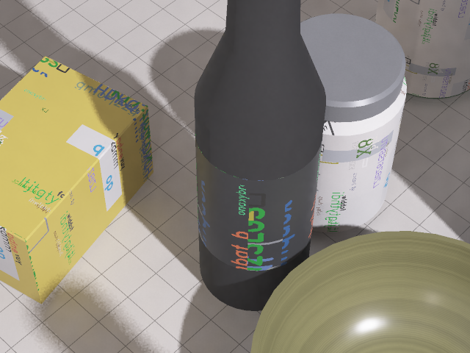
**Question:** Need depth of point (318, 167) from the camera. No need to be exact.
**Answer:** approx. 515 millimeters

**Question:** Can you tell how far point (431, 307) is from the camera? No need to be exact.
**Answer:** approx. 561 millimeters

**Question:** Quick one: depth of point (403, 128)? No need to be exact.
**Answer:** approx. 659 millimeters

